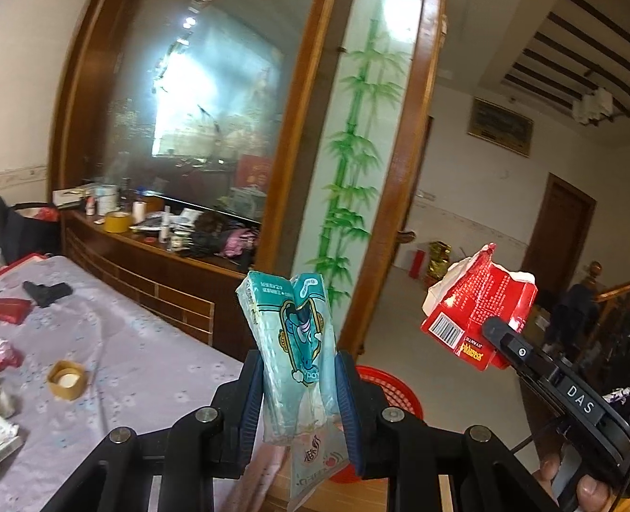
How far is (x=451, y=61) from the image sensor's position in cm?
268.4

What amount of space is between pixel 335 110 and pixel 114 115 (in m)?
1.02

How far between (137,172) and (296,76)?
0.79m

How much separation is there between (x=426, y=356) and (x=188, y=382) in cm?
210.3

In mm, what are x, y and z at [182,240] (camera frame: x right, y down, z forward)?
(-358, -47, 736)

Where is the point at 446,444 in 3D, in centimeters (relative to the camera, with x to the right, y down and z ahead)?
(3.8, 5.1, 6.2)

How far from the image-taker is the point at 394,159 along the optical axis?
55.2 cm

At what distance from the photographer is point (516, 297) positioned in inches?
6.97

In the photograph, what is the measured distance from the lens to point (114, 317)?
548 millimetres

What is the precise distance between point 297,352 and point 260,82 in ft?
2.83

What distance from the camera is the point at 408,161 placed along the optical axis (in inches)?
21.34

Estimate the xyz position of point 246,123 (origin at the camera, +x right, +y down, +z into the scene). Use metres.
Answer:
(-0.197, -0.400, 0.792)

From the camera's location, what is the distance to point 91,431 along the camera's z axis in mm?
279

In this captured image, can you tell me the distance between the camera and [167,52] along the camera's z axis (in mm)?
819

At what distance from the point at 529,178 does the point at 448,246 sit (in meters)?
1.67

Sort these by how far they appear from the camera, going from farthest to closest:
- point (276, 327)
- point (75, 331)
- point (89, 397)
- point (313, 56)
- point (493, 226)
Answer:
point (493, 226) → point (313, 56) → point (75, 331) → point (89, 397) → point (276, 327)

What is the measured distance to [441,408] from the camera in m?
1.57

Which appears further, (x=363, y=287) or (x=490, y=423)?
(x=490, y=423)

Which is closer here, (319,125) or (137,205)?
(319,125)

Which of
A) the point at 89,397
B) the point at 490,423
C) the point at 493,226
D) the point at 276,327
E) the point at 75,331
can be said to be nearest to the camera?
the point at 276,327

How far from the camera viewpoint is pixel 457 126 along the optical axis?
3476 mm

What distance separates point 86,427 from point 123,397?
0.09 m

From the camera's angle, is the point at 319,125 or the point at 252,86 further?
the point at 252,86
